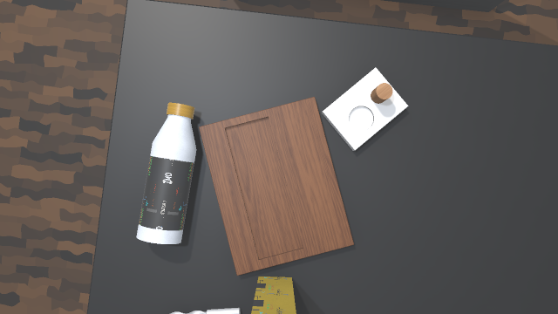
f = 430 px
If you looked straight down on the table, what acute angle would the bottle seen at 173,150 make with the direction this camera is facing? approximately 10 degrees
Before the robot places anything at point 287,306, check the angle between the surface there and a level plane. approximately 90 degrees
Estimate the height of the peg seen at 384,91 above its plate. approximately 29 mm
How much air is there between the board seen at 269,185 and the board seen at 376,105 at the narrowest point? approximately 4 mm
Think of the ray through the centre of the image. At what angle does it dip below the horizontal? approximately 88 degrees
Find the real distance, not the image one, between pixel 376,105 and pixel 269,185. approximately 156 mm
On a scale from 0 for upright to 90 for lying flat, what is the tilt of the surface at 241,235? approximately 90 degrees
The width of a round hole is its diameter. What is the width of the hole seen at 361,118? approximately 30 mm
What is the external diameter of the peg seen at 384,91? approximately 18 mm
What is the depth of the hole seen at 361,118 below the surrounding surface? approximately 4 mm
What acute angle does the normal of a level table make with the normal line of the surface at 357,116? approximately 0 degrees
